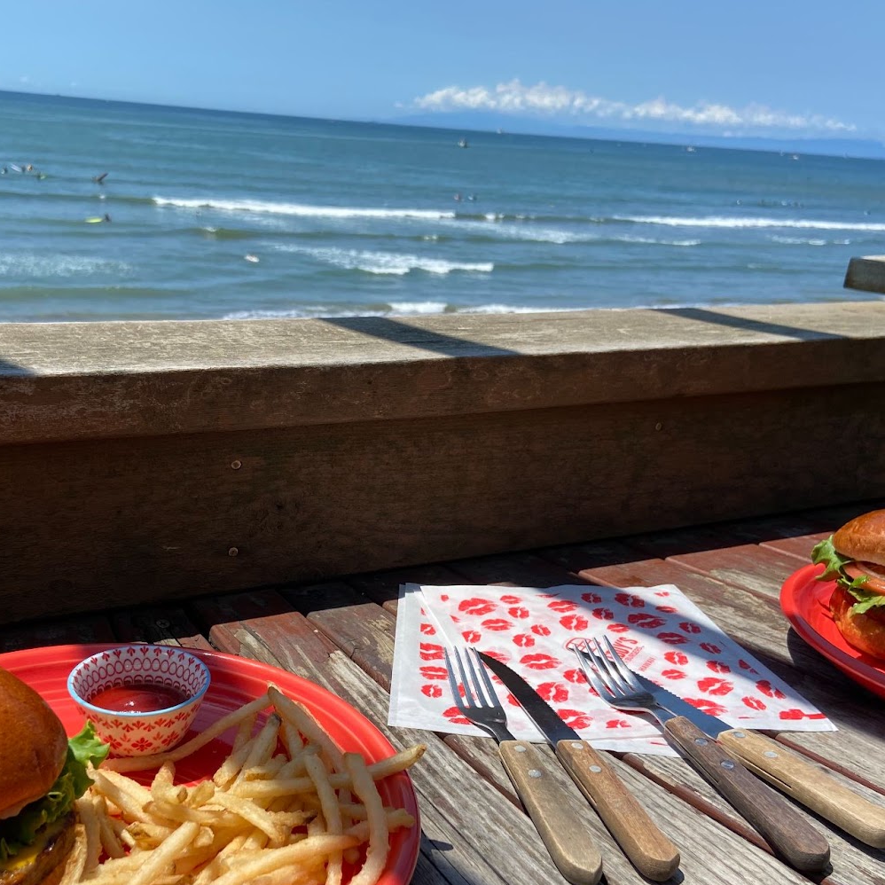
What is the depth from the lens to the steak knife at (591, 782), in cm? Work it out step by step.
Edge pixels: (484, 653), (670, 880)
Real span across the view ~ 14.6 cm
Apparent span = sqrt((670 - 484)**2 + (880 - 653)**2) = 293 px
Focal length ~ 1070 px
Depth = focal length * real span / apparent span = 1070 * 14.6 / 293 = 53.3 cm
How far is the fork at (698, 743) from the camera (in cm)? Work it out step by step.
Edge pixels: (575, 643), (826, 867)
Real span across the view ~ 17.4 cm
Apparent span = sqrt((826 - 575)**2 + (867 - 643)**2) = 336 px
Depth = focal length * real span / apparent span = 1070 * 17.4 / 336 = 55.4 cm
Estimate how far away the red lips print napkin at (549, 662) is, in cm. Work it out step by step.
Edge pixels: (386, 718), (830, 721)
Real span across the view ~ 29.8 cm
Apparent span = sqrt((830 - 386)**2 + (721 - 718)**2) = 444 px
Depth = focal length * real span / apparent span = 1070 * 29.8 / 444 = 71.8 cm
